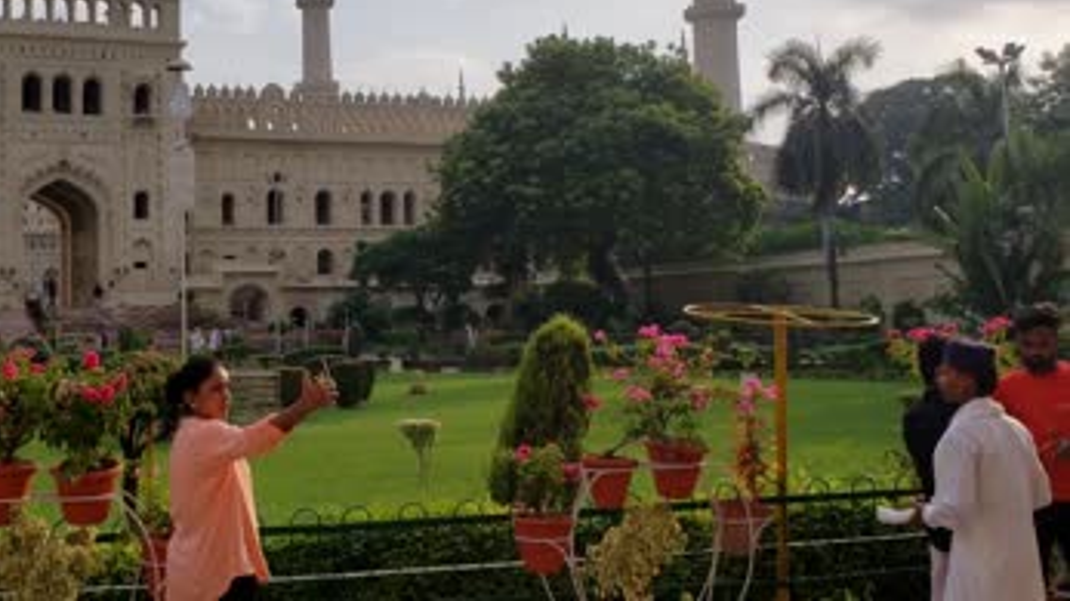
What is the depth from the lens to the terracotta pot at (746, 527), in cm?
649.2
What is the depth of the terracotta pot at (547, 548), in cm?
610.2
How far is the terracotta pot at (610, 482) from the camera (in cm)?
692.6
